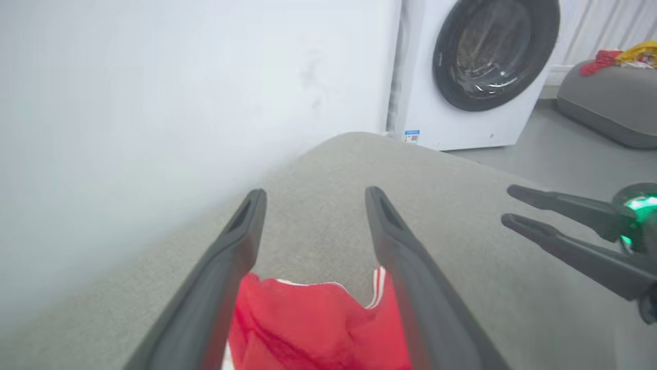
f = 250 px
[request] How far is the point at (151, 308) from where the picture was taken? (in centimeters)
[reply] 25.2
[request] How far is the point at (115, 235) from where the picture was taken? (in centimeters)
[reply] 45.1
[request] How far is the point at (45, 122) from where the picture was taken? (in centimeters)
[reply] 32.8
[request] How far is the point at (96, 320) from where the picture was taken? (in centimeters)
[reply] 24.1
[request] How far is the point at (199, 182) from where the picture was taken? (in centimeters)
[reply] 53.9
[request] How far is the point at (191, 255) from where the picture was taken? (in centimeters)
[reply] 30.8
